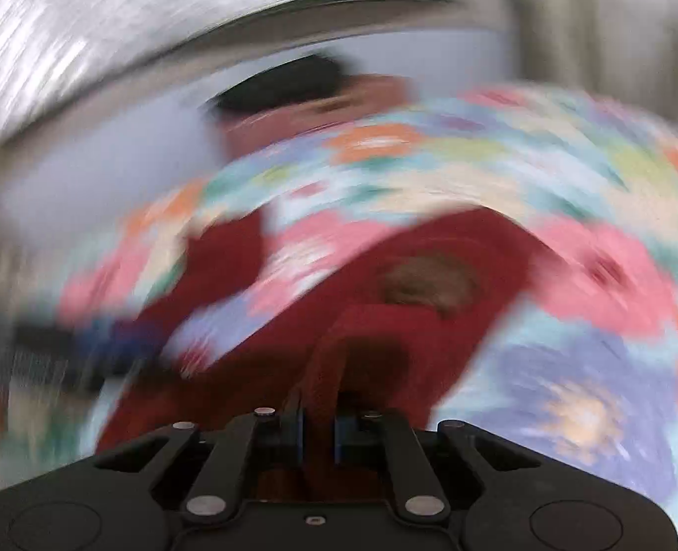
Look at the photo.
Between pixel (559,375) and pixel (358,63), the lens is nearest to pixel (559,375).
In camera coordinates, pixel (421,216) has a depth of 13.5 in.
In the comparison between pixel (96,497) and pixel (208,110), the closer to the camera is pixel (96,497).
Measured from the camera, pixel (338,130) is 24.1 in away.
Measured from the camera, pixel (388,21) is 36.5 in away.
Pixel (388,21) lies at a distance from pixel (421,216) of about 36.4 in.
